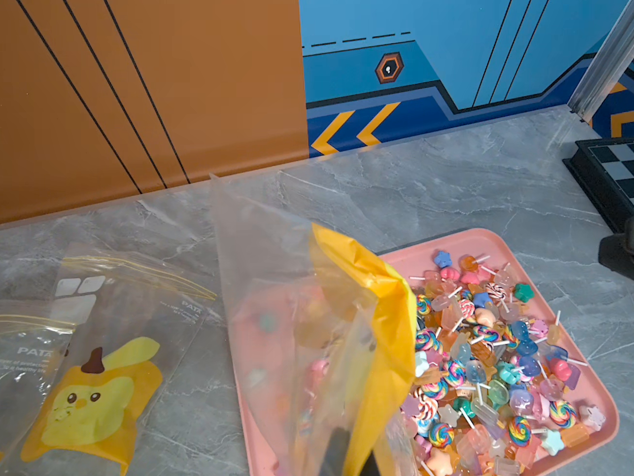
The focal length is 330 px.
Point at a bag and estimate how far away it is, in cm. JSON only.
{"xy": [110, 361], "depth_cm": 30.4}
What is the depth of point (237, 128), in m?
0.489
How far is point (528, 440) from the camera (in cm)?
32.1
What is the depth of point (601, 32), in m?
0.583
